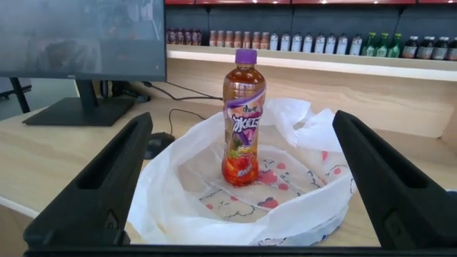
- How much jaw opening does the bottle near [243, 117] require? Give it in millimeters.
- I'd estimate 53mm.
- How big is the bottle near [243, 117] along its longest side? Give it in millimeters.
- It's about 213mm long.
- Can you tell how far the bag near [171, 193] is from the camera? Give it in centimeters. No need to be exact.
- Maybe 32cm.
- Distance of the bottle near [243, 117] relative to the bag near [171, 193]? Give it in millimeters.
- Close to 141mm.
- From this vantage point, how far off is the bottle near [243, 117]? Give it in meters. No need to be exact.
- Around 0.32m.
